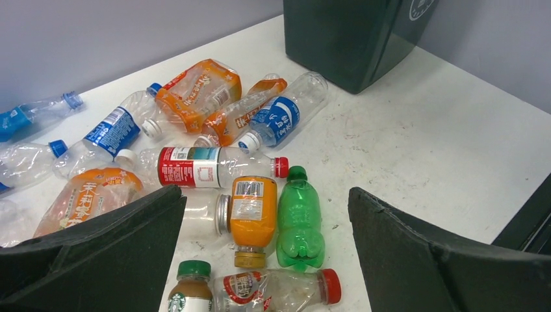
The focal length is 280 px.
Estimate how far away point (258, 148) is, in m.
0.466
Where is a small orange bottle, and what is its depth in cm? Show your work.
Position in the image: (253, 219)
Opposite edges: (230, 221), (275, 222)
Span in pixels = sqrt((275 - 230)**2 + (222 - 221)**2) = 45 px
Physical span ~ 5.8 cm
Depth = focal length * physical span / span in pixels = 280 * 5.8 / 45 = 36.1 cm
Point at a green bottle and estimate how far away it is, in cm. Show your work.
Position in the image: (301, 243)
Opposite edges: (278, 219), (321, 219)
Span in pixels = 321 - 278 = 43 px
Physical span ~ 5.6 cm
Depth = focal length * physical span / span in pixels = 280 * 5.6 / 43 = 36.5 cm
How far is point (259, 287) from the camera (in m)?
0.312
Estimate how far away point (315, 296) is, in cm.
32.7
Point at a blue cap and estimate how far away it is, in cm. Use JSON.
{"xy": [58, 145], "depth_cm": 46.3}
